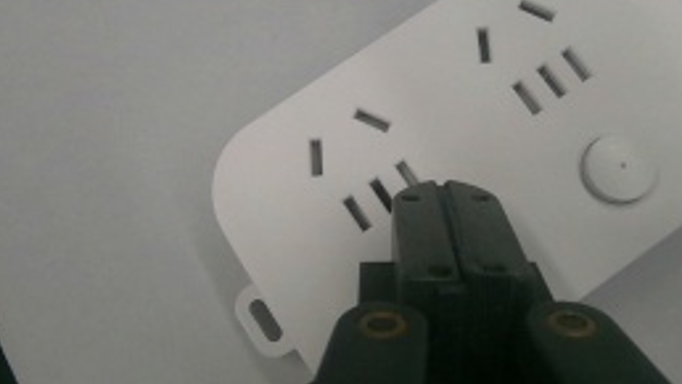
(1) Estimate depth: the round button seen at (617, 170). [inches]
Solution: Close to 4.5 in.
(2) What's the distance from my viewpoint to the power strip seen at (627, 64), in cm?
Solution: The power strip seen at (627, 64) sits about 11.9 cm away.
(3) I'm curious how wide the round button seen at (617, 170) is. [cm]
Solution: 1.4 cm or so.
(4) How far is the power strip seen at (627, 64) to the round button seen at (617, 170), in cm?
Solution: My estimate is 2.3 cm.
